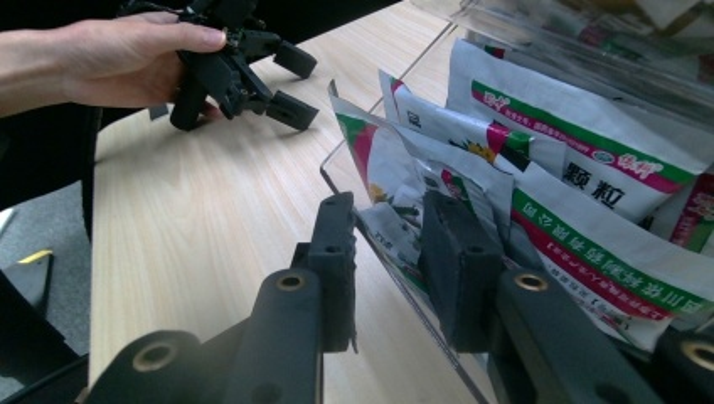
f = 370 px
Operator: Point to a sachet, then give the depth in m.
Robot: (396, 180), 0.13 m
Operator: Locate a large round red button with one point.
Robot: I can't answer that: there isn't a large round red button in the photo.
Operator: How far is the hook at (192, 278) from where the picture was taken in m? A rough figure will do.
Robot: I'd need a view that shows the hook, and this one doesn't.
